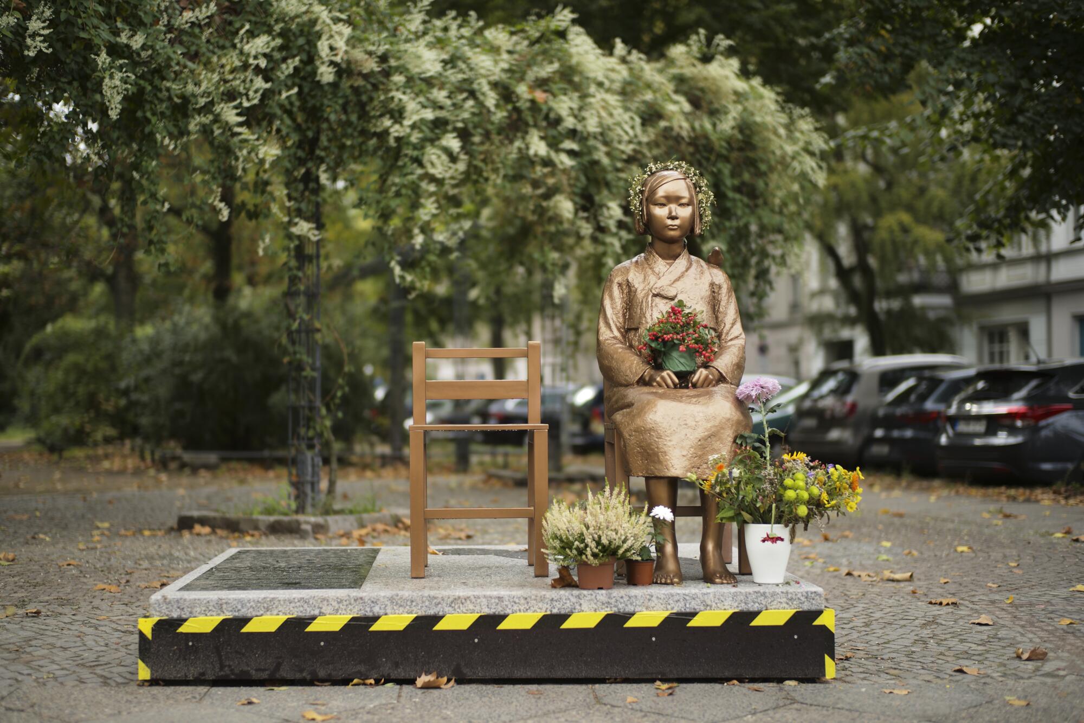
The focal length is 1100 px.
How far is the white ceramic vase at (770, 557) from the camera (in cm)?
497.3
